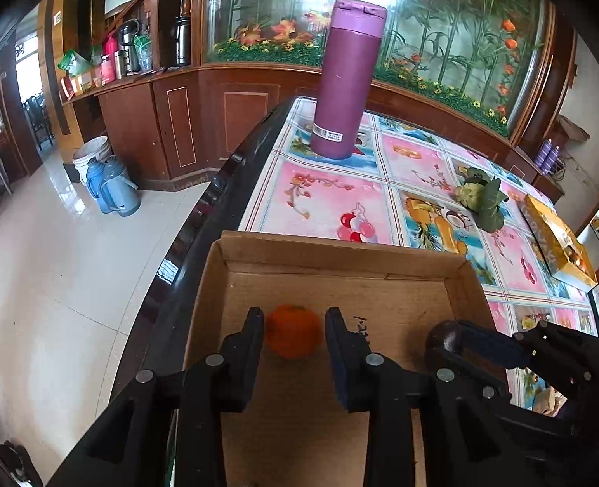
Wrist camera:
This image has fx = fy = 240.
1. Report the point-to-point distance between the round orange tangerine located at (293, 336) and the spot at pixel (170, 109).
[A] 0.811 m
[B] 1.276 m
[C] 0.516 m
B
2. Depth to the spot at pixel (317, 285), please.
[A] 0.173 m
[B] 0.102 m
A
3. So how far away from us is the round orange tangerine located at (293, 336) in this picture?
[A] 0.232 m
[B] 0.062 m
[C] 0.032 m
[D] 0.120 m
D
